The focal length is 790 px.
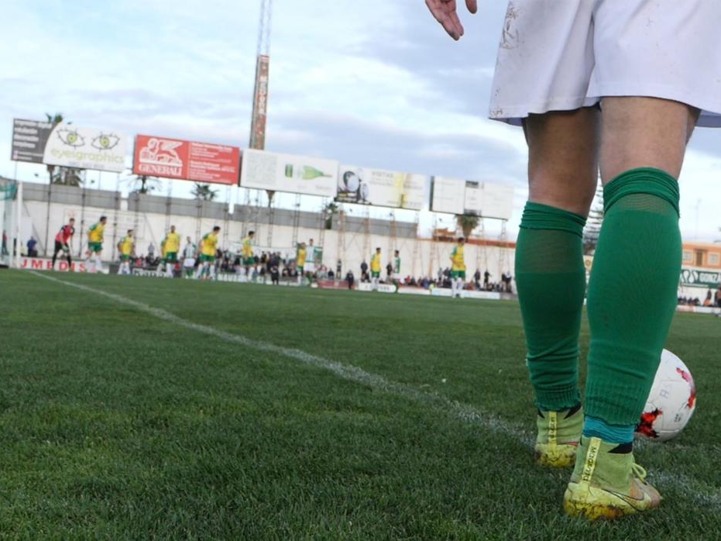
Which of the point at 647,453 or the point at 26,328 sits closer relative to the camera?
the point at 647,453

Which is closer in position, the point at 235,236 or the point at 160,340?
the point at 160,340

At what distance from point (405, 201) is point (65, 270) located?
79.5 feet

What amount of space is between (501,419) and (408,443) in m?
0.61

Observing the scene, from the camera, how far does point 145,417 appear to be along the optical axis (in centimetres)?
228

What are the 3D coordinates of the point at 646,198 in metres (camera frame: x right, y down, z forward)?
(0.58, -0.14, 1.60)

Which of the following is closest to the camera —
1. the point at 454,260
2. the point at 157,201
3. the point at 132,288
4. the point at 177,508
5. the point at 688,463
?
the point at 177,508

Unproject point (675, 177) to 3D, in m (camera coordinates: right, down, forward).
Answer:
(0.66, -0.19, 1.66)

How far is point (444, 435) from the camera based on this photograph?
216 cm

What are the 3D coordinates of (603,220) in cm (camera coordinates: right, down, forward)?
(50, -10, 163)

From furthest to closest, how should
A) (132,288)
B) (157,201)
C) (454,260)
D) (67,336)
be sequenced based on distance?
(157,201) > (454,260) > (132,288) > (67,336)

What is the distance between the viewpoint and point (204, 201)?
45691mm

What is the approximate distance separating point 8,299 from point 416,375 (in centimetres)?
575

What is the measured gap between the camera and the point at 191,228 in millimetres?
44467

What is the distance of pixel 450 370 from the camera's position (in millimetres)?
3895

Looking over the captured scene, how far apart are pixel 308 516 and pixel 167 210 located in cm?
4449

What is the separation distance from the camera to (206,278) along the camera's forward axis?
28.9 meters

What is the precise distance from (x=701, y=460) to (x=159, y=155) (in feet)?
143

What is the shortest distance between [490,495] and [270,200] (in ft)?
152

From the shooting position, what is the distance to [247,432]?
209 cm

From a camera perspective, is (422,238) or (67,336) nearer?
(67,336)

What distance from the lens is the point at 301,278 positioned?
34.4 meters

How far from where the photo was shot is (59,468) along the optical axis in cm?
168
